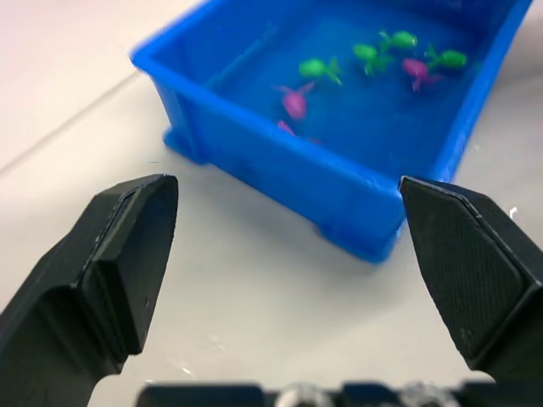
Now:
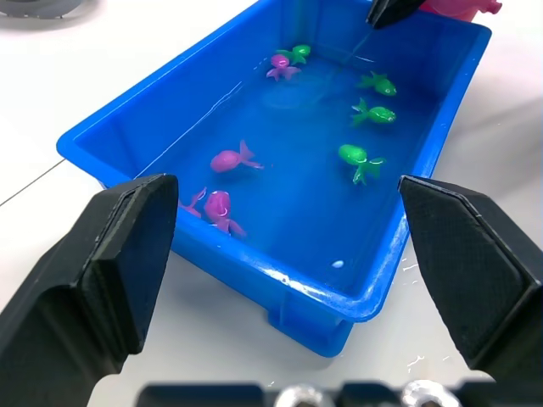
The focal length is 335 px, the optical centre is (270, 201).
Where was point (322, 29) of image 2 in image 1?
out of view
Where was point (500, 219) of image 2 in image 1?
on the gripper
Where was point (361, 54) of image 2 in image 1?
out of view
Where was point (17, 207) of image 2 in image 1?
[70, 136]
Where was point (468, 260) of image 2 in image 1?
on the gripper
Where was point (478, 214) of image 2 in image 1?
on the gripper
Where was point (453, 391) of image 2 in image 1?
on the gripper
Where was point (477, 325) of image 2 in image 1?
on the gripper
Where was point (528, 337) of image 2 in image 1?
on the gripper
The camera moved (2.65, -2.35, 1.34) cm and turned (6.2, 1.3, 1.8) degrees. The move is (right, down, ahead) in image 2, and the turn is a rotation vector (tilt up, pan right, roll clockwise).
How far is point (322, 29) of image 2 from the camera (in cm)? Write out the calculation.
Match in image 1: out of view, so can't triangulate
Depth ≈ 32.6 cm
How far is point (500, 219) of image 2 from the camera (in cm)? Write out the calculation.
Match in image 1: it moves with the camera, so can't triangulate
Depth ≈ 6.6 cm
